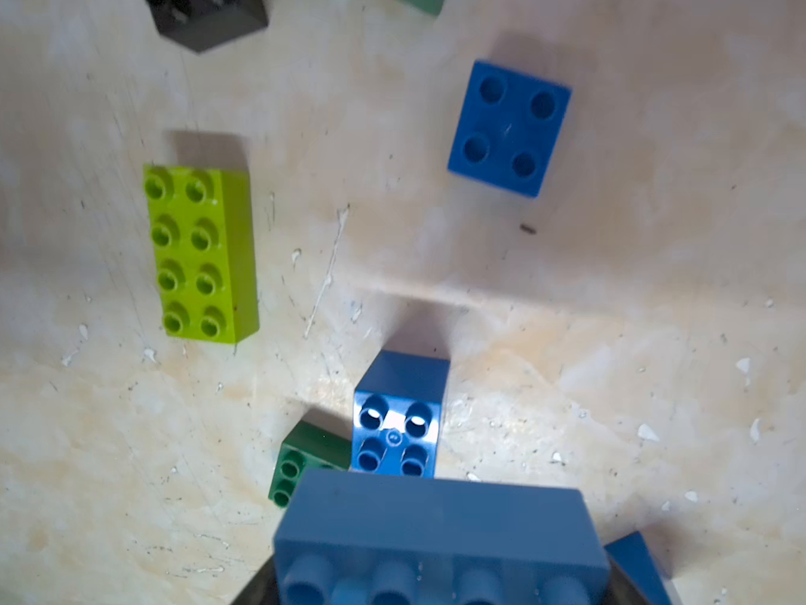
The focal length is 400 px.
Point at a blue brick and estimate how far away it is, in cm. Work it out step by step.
Pixel: (456, 575)
Opposite edges: (277, 569), (601, 595)
Apparent size = sqrt((601 - 277)^2 + (595 - 569)^2) = 325 px
True size ≈ 6.2 cm
Depth = focal length * true size / apparent size = 400 * 6.2 / 325 = 7.6 cm
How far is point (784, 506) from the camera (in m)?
0.17
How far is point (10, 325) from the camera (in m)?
0.20
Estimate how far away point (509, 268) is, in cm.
16.0
